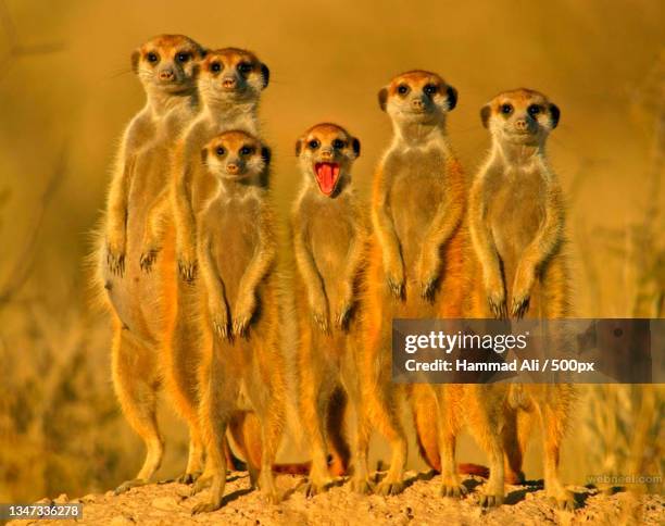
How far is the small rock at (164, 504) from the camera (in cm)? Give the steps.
Opposite edges: (152, 501), (180, 506)
Real span ≈ 12.2 cm
Span in the image = √((180 - 152)² + (506 - 501)²) = 28 px
Focal length ≈ 1730 px
Distance = focal length × real span / span in the image = 1730 × 12.2 / 28 = 753.8 cm
